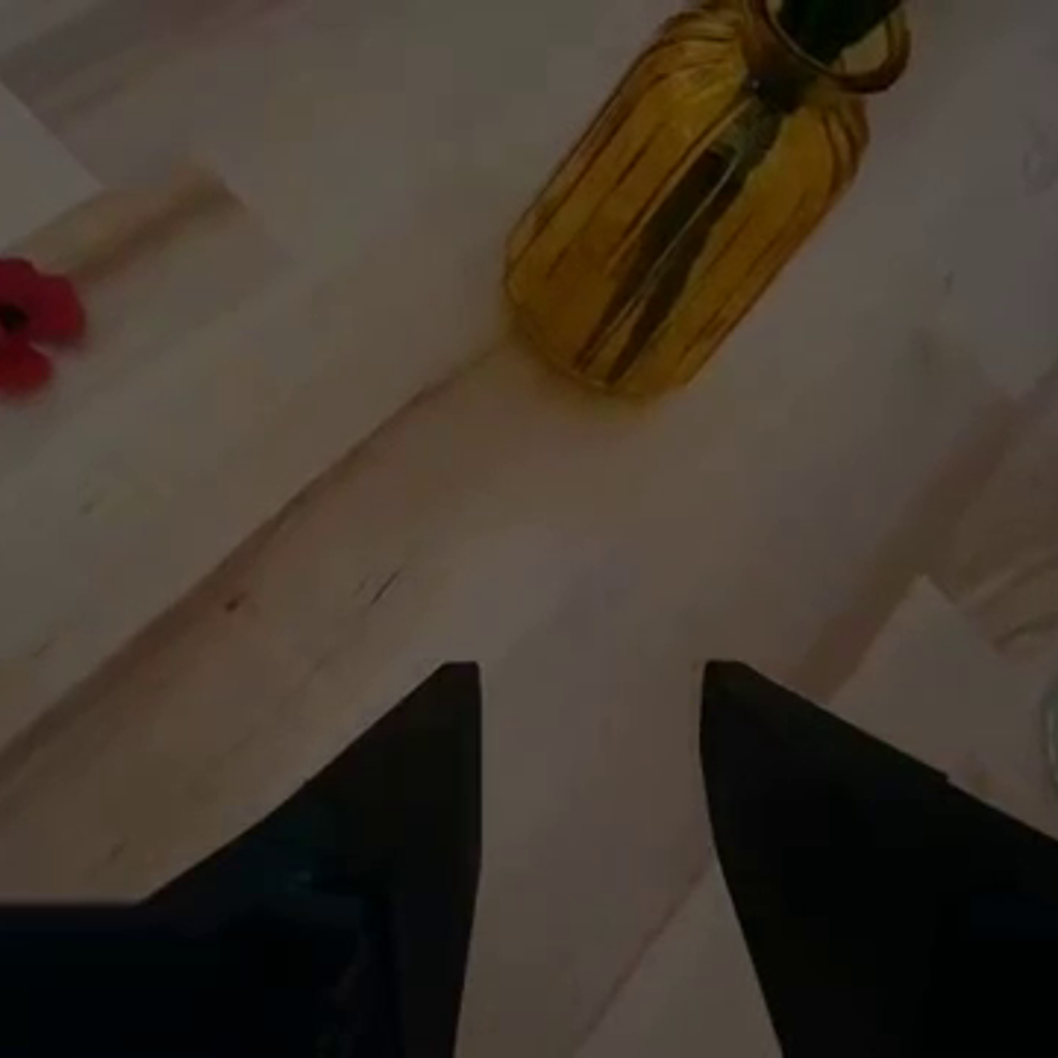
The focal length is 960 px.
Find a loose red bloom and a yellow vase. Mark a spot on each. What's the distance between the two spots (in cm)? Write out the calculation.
Loose red bloom: pixel (4, 304), depth ≈ 22.5 cm
Yellow vase: pixel (692, 192), depth ≈ 21.3 cm
Difference across the image ≈ 16.3 cm
Depth difference = 22.5 - 21.3 = 1.2 cm
Distance = √(difference across the image² + depth difference²) = √(16.3² + 1.2²) = 16.3 cm
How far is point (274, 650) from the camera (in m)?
0.23
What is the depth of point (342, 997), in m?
0.05
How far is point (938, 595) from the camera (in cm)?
29.1
